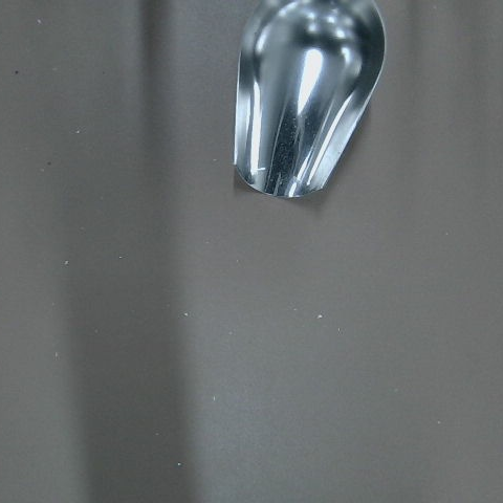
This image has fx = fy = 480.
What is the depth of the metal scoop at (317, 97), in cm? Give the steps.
Actual size ≈ 9.1 cm
Edges: (238, 94), (368, 100)
Size in pixels = √((368 - 238)² + (100 - 94)²) = 130 px
Depth = focal length · actual size / size in pixels = 480 · 9.1 / 130 = 33.6 cm
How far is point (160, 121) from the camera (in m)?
0.376
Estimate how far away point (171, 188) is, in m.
0.377
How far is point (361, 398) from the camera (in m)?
0.372
